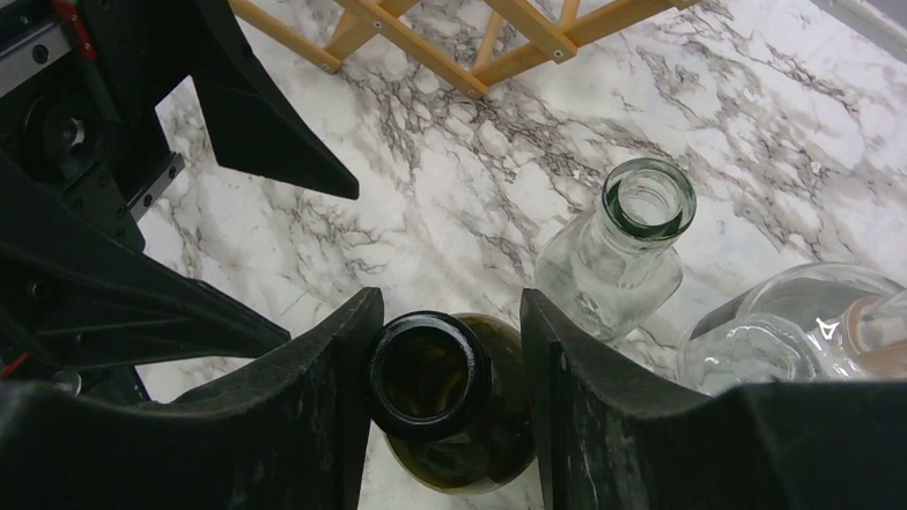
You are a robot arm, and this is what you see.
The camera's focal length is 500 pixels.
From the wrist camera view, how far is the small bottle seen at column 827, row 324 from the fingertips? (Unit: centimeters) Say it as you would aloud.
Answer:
twenty centimetres
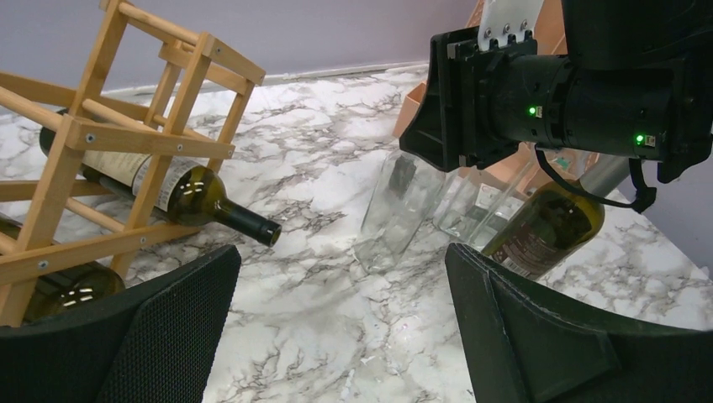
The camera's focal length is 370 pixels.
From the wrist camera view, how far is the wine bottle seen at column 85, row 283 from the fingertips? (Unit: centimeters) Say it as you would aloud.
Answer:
thirty centimetres
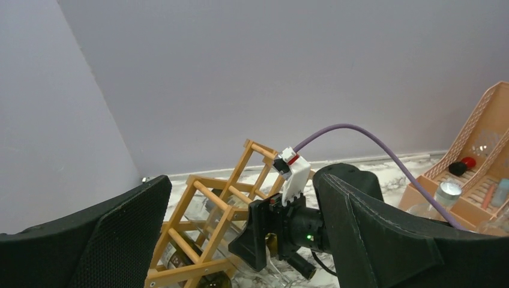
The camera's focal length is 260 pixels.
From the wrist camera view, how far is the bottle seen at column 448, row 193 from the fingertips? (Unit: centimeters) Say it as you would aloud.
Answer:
forty-four centimetres
